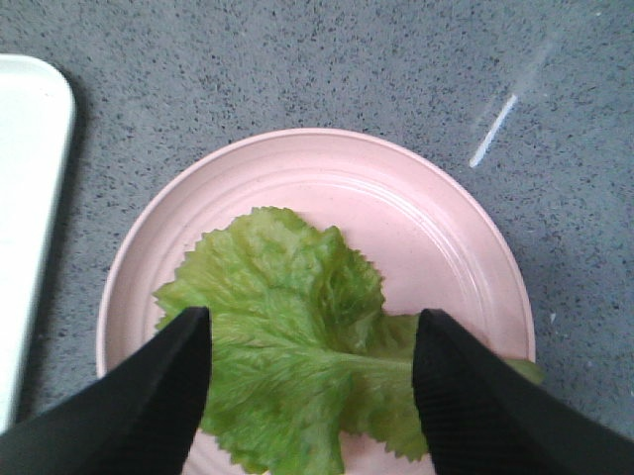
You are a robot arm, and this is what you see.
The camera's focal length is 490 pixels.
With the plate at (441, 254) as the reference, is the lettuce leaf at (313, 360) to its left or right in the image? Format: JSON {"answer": "left"}
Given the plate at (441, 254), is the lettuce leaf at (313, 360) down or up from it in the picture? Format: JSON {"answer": "down"}
